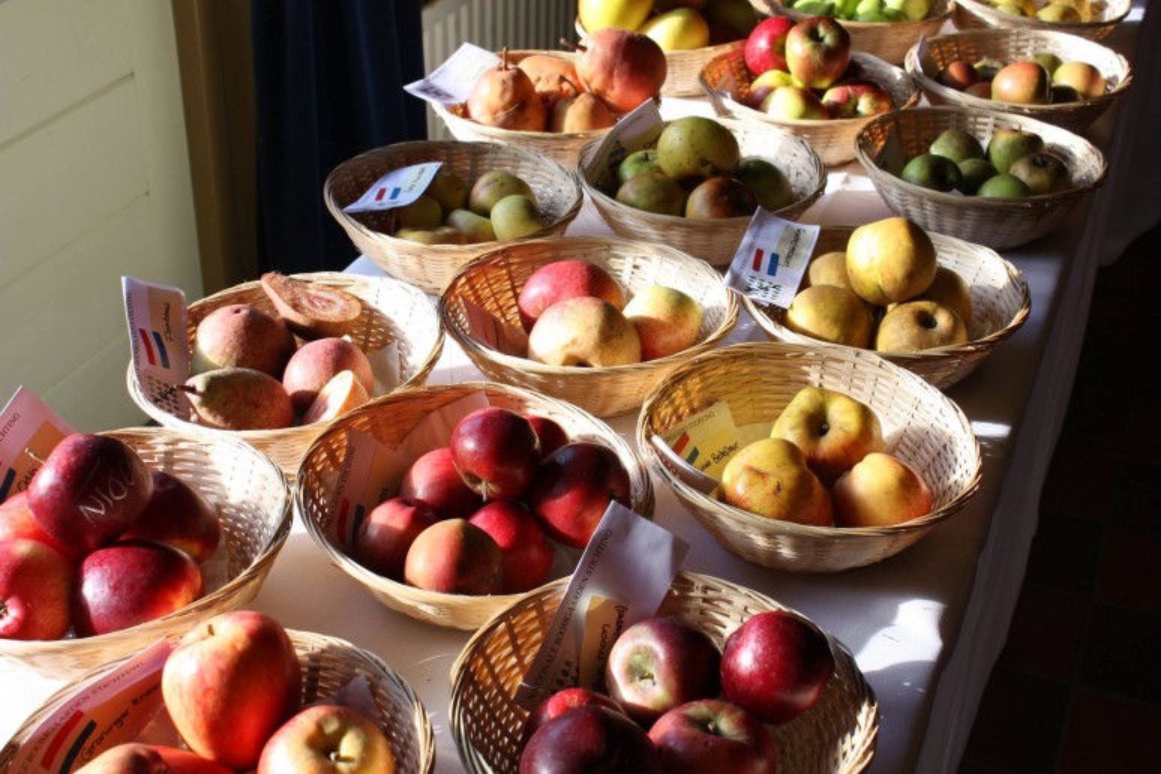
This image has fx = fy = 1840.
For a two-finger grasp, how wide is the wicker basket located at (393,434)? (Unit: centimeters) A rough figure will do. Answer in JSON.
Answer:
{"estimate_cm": 22}
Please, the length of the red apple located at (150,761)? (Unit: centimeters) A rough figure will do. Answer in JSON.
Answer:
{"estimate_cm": 8}
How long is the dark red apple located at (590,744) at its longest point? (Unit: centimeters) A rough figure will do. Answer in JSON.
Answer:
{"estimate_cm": 7}
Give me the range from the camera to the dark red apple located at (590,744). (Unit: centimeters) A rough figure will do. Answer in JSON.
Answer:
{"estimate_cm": 95}
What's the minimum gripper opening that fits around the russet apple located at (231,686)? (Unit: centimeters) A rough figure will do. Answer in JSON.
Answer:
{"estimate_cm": 8}
